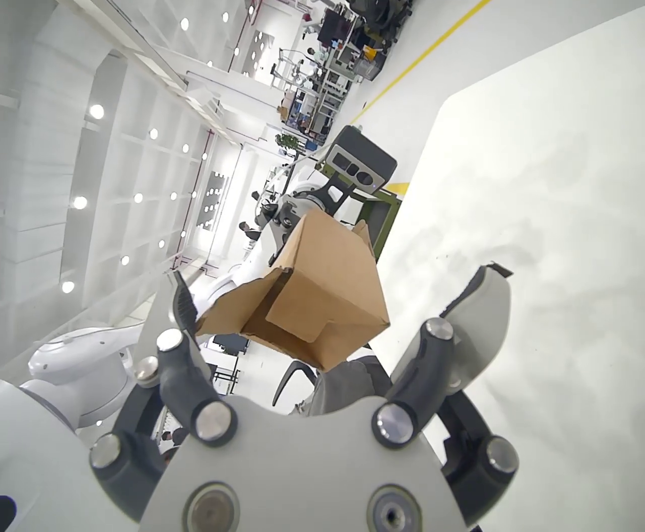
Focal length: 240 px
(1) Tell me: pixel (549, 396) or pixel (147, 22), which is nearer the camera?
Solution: Pixel (549, 396).
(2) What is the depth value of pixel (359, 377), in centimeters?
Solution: 65.2 centimeters.
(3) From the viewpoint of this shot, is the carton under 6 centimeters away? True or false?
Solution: False.
